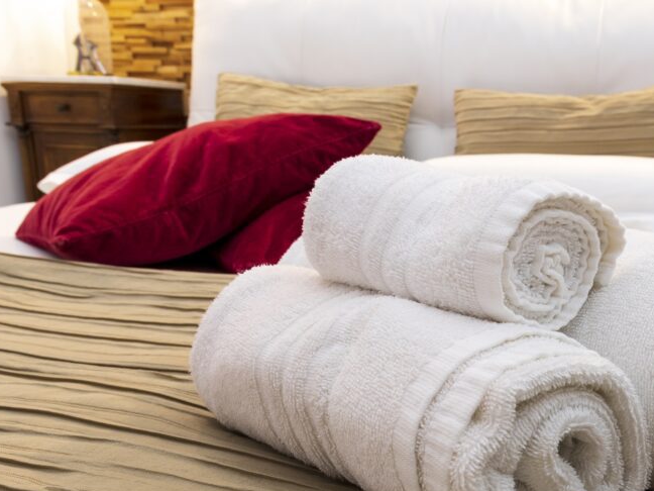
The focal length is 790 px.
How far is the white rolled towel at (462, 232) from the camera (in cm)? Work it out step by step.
Endpoints: (303, 216), (615, 266)
Physical size ~ 23.9 cm
Size in pixels = sqrt((615 - 303)**2 + (266 - 216)**2) = 316 px
Distance from the camera = focal length * physical size / size in pixels = 790 * 23.9 / 316 = 59.8 cm
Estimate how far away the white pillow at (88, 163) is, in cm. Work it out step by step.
Endpoints: (39, 191), (144, 141)
Physical size ~ 27.8 cm
Size in pixels = sqrt((144 - 39)**2 + (191 - 141)**2) = 116 px
Distance from the camera = focal length * physical size / size in pixels = 790 * 27.8 / 116 = 189.3 cm
